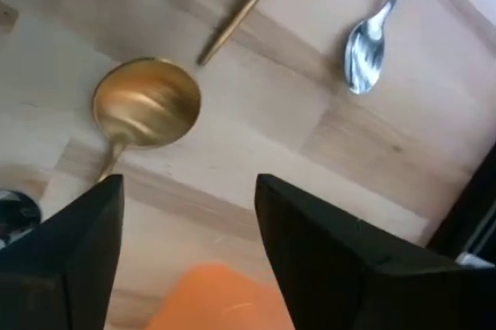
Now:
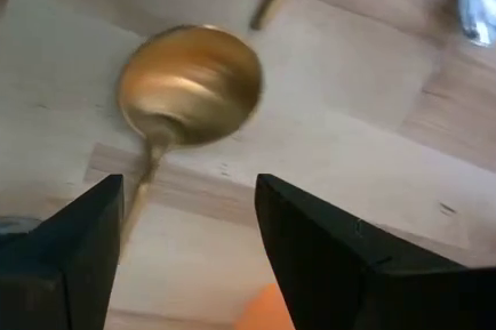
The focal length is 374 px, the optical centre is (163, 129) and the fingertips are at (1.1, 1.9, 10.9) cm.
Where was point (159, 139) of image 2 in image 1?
[120, 140]
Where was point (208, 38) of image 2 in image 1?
[164, 69]
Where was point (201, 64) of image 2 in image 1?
[157, 87]
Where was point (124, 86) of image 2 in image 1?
[97, 97]
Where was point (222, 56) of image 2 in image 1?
[173, 83]
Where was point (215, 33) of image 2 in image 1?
[169, 66]
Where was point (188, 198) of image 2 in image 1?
[138, 189]
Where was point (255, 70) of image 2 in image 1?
[197, 96]
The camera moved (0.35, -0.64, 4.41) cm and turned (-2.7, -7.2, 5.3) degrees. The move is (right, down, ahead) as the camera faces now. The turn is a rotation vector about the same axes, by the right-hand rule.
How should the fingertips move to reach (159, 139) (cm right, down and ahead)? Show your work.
Match in image 1: (120, 140)
Lens distortion: small
With the camera's turn undone = (120, 140) rotated by (2.7, 7.2, -5.3) degrees = (168, 124)
Shift in y = 124 - 139 = -15 px
Pixels from centre = 124 - 129 = -5 px
Depth = (focal length * move down - pixels from centre * move ahead) / shift = (374 * (-0.64) - (-5) * 4.41) / (-15) = (-239.36 - (-22.05)) / (-15) = -217.31 / (-15) = 14.5 cm
Right of the camera = (x - centre x) * depth / focal length = (159 - 163) * 14.5 / 374 = -0.2 cm
Down from the camera = (y - centre y) * depth / focal length = (139 - 129) * 14.5 / 374 = 0.4 cm
Offset = (right, down, depth) - fingertips = (-0.2, 0.4, 14.5) - (1.1, 1.9, 10.9) = (-1.3, -1.5, 3.6) cm
Between the fingers? no
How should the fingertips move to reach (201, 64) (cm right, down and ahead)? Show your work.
Match in image 1: (157, 87)
Lens distortion: small
With the camera's turn undone = (157, 87) rotated by (2.7, 7.2, -5.3) degrees = (199, 67)
Shift in y = 67 - 64 = 3 px, too small to triangulate
Depth: about 13.9 cm
Right of the camera = (x - centre x) * depth / focal length = (201 - 163) * 13.9 / 374 = 1.4 cm
Down from the camera = (y - centre y) * depth / focal length = (64 - 129) * 13.9 / 374 = -2.4 cm
Offset = (right, down, depth) - fingertips = (1.4, -2.4, 13.9) - (1.1, 1.9, 10.9) = (0.3, -4.3, 3.0) cm
Between the fingers? no
